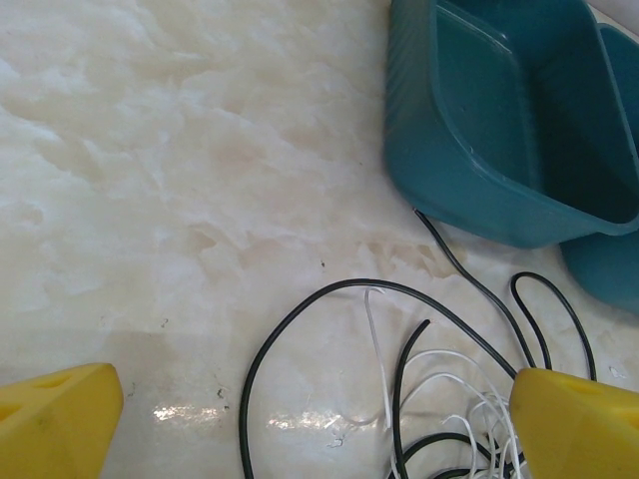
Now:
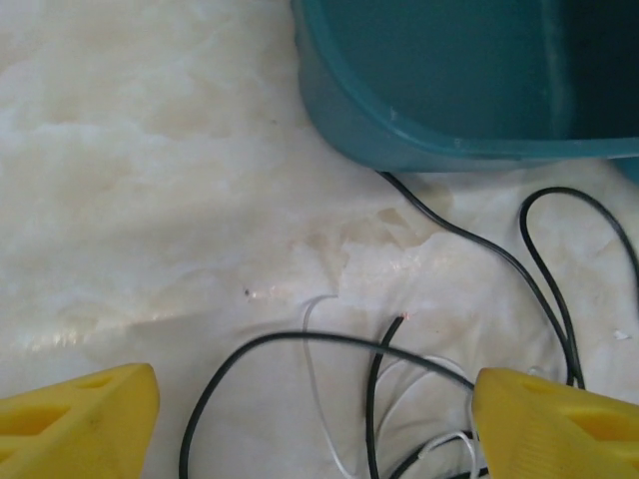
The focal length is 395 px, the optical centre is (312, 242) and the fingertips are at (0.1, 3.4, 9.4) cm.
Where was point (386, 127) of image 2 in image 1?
[468, 156]
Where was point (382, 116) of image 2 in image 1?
[466, 148]
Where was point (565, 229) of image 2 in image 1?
[539, 306]
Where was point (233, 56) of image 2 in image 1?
[342, 117]
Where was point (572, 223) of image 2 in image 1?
[544, 304]
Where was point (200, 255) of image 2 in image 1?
[297, 227]
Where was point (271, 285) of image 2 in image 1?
[340, 266]
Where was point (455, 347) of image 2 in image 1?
[462, 363]
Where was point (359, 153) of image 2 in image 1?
[423, 190]
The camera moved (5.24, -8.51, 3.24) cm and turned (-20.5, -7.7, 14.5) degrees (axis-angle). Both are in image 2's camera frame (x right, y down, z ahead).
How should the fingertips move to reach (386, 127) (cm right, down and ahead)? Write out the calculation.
Match in image 1: (468, 156)
Lens distortion: small
Corrected for the turn = (468, 156) rotated by (20.5, 7.7, -14.5) degrees = (516, -82)
Shift in y = -82 − 127 = -209 px
Pixels from centre = -82 − 242 = -324 px
Depth = (focal length × move down − pixels from centre × move ahead) ÷ shift = (395 × (-8.51) − (-324) × 3.24) ÷ (-209) = (-3361.45 − (-1049.76)) ÷ (-209) = -2311.69 ÷ (-209) = 11.1 cm
Right of the camera = (x − centre x) × depth ÷ focal length = (386 − 312) × 11.1 ÷ 395 = 2.1 cm
Down from the camera = (y − centre y) × depth ÷ focal length = (127 − 242) × 11.1 ÷ 395 = -3.2 cm
Offset = (right, down, depth) − fingertips = (2.1, -3.2, 11.1) − (0.1, 3.4, 9.4) = (2.0, -6.6, 1.7) cm
Between the fingers? no
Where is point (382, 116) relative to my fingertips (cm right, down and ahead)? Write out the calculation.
Match in image 1: (466, 148)
Lens distortion: small
Corrected for the turn = (466, 148) rotated by (20.5, 7.7, -14.5) degrees = (512, -93)
Shift in y = -93 − 116 = -209 px
Pixels from centre = -93 − 242 = -335 px
Depth = (focal length × move down − pixels from centre × move ahead) ÷ shift = (395 × (-8.51) − (-335) × 3.24) ÷ (-209) = (-3361.45 − (-1085.4)) ÷ (-209) = -2276.05 ÷ (-209) = 10.9 cm
Right of the camera = (x − centre x) × depth ÷ focal length = (382 − 312) × 10.9 ÷ 395 = 1.9 cm
Down from the camera = (y − centre y) × depth ÷ focal length = (116 − 242) × 10.9 ÷ 395 = -3.5 cm
Offset = (right, down, depth) − fingertips = (1.9, -3.5, 10.9) − (0.1, 3.4, 9.4) = (1.8, -6.9, 1.5) cm
Between the fingers? no
